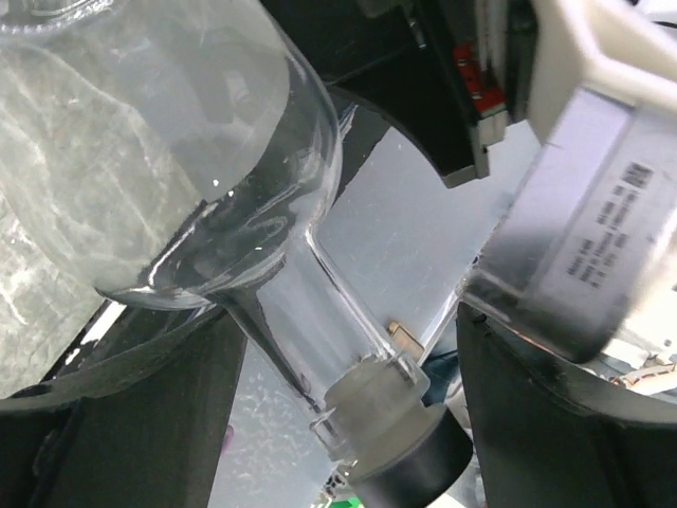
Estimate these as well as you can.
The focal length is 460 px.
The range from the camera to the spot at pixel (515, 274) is 67 millimeters.
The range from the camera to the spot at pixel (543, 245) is 66 millimeters.
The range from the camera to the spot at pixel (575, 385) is 78 millimeters.
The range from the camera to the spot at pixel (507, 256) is 67 millimeters.
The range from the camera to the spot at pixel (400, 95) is 163 millimeters.
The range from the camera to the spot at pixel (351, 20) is 171 millimeters.
